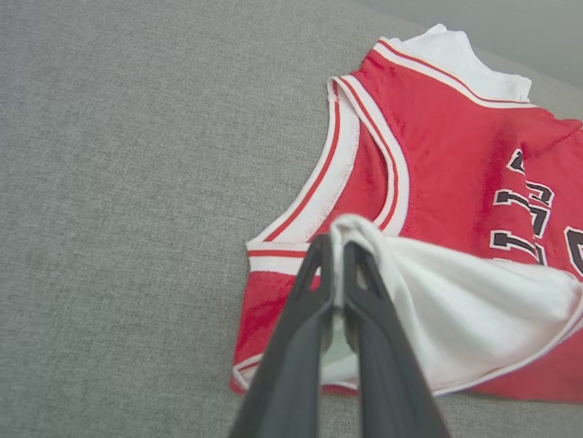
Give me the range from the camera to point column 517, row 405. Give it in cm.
18.7 cm.
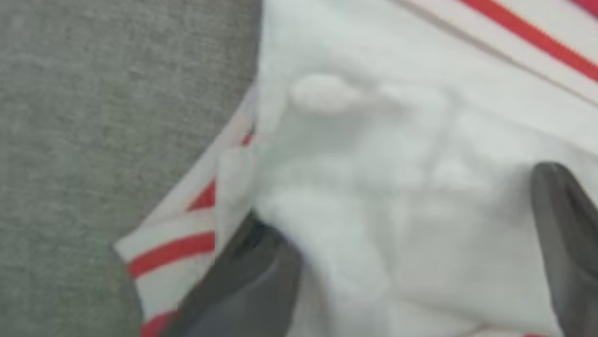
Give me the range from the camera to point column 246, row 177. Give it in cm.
10.6 cm.
